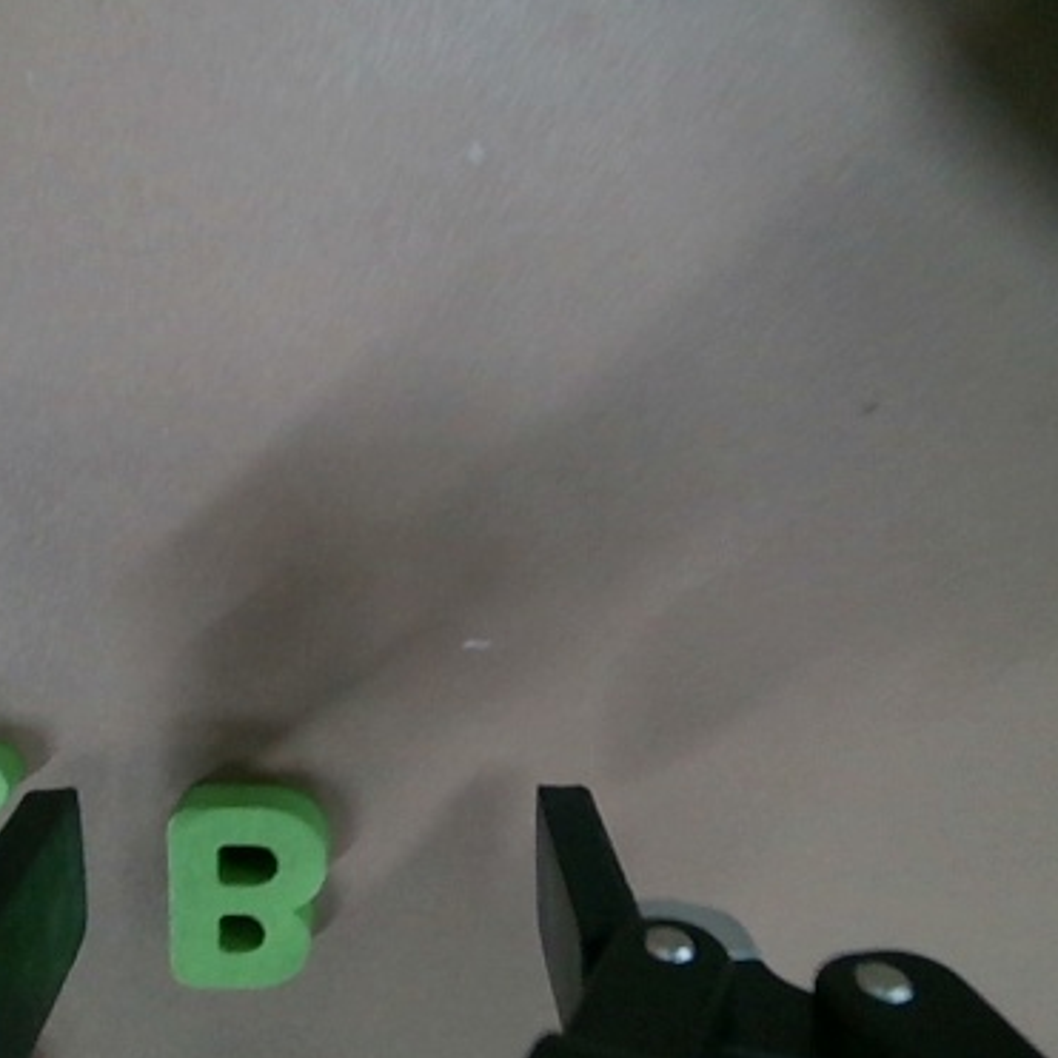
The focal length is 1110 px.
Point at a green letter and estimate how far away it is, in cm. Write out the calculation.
Location: (249, 845)
Endpoints: (248, 785), (248, 988)
Apparent size = 988 - 785 = 203 px
True size ~ 3.4 cm
Distance = focal length * true size / apparent size = 1110 * 3.4 / 203 = 18.6 cm
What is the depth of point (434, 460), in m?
0.170
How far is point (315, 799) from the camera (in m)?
0.179
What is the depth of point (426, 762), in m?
0.178
